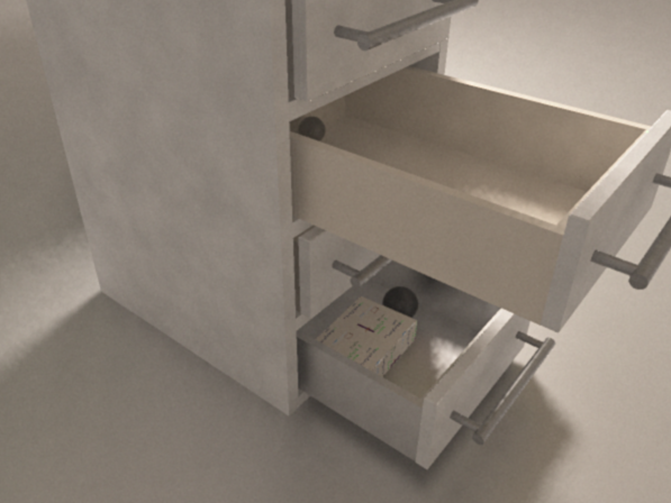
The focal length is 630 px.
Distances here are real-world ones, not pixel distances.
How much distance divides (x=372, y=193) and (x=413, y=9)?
6.63 inches

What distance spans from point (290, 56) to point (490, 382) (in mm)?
367

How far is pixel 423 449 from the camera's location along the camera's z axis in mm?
537

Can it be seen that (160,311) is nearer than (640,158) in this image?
No

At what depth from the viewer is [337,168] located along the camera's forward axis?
453mm

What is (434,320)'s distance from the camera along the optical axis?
70.5 cm

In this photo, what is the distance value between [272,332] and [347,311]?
130 millimetres

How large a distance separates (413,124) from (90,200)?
352 millimetres

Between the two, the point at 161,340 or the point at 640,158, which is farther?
the point at 161,340

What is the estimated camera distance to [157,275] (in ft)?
2.147

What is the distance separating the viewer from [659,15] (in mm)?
1854

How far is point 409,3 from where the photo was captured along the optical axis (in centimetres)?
49.6

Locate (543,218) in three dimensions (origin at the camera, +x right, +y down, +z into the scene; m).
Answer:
(0.166, -0.027, 0.504)

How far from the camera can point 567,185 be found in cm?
54.8

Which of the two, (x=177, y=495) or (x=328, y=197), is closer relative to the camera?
(x=328, y=197)

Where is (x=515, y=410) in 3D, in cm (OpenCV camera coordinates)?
(17.7, 15.7, 62.3)

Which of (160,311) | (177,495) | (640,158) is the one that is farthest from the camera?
(160,311)

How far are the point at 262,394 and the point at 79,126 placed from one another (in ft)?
1.056

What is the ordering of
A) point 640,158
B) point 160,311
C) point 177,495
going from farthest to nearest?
point 160,311, point 177,495, point 640,158

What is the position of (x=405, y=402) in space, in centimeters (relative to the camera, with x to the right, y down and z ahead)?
(5.8, 12.6, 52.7)

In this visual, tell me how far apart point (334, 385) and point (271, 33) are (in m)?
0.322

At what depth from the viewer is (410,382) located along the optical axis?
62.8 centimetres

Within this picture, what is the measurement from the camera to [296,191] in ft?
1.616
